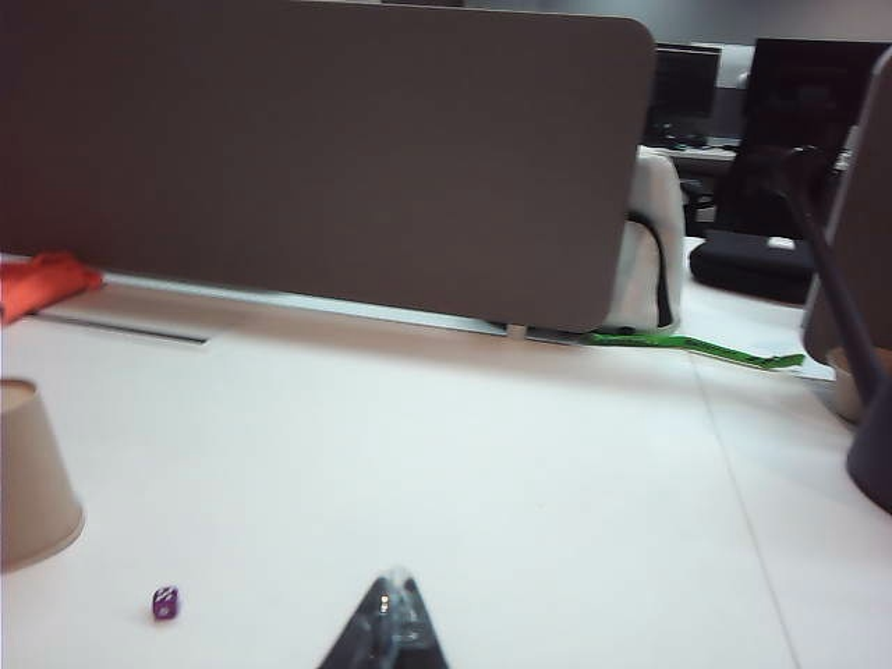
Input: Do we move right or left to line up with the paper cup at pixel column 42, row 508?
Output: Pretty sure it's left.
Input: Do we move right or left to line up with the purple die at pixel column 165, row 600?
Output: Pretty sure it's left.
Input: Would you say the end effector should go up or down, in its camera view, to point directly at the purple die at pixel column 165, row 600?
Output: Down.
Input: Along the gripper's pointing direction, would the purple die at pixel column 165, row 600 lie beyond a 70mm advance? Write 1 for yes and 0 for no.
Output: 1
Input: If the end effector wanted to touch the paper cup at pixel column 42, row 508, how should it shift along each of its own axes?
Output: Move the gripper 235mm left, 199mm down and 196mm forward.
